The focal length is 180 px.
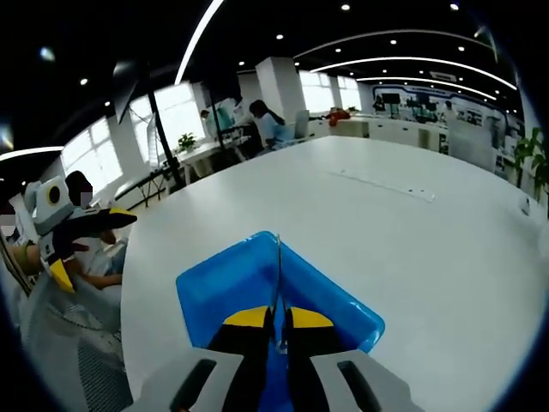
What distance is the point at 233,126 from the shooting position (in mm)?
1625

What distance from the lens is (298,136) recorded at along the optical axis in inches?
77.50

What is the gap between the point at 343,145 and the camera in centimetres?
74.2

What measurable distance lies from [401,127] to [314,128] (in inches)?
58.49

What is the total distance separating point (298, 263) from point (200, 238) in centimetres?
22.9

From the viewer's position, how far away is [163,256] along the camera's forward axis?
11.60 inches

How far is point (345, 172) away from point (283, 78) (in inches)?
147.12

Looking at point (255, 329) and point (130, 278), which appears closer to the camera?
point (255, 329)

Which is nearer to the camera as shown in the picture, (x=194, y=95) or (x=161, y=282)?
(x=161, y=282)

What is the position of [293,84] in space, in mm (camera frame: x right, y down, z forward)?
(373, -2935, 3126)

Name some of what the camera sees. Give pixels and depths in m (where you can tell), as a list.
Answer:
- container [200,285]: 0.182 m
- tweezers [278,275]

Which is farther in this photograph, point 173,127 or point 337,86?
point 337,86

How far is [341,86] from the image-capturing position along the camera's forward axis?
4611mm

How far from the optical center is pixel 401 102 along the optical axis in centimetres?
328.5

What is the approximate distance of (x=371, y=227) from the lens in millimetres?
257

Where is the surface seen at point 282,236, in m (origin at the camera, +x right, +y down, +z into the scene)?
(0.009, 0.026, 0.283)

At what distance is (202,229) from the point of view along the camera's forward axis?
0.348 meters

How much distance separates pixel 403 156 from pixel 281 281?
2.119 ft
